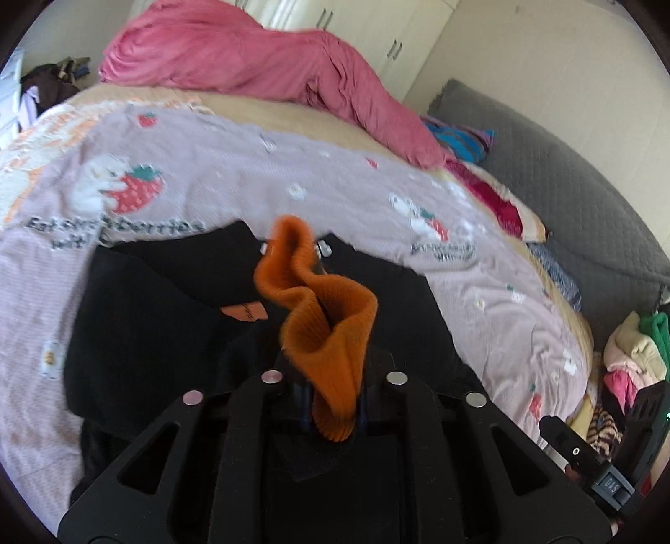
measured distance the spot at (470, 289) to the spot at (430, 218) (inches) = 9
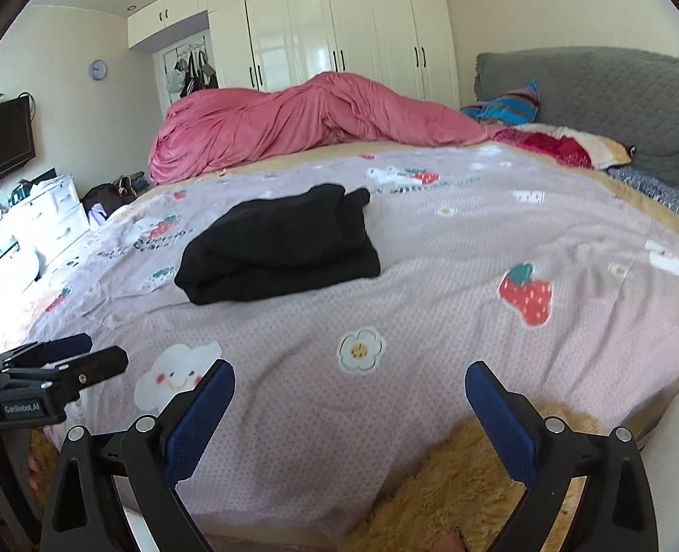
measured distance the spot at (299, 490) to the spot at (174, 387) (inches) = 5
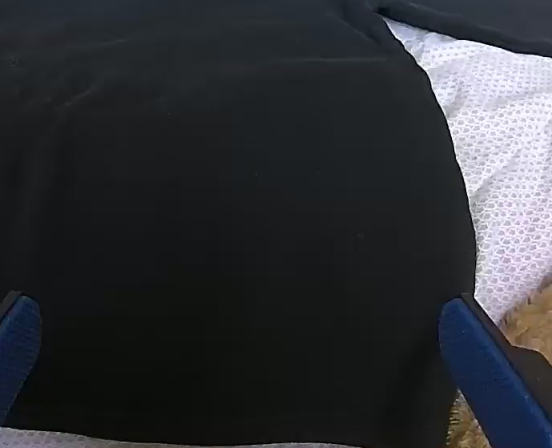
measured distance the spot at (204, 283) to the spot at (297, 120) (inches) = 4
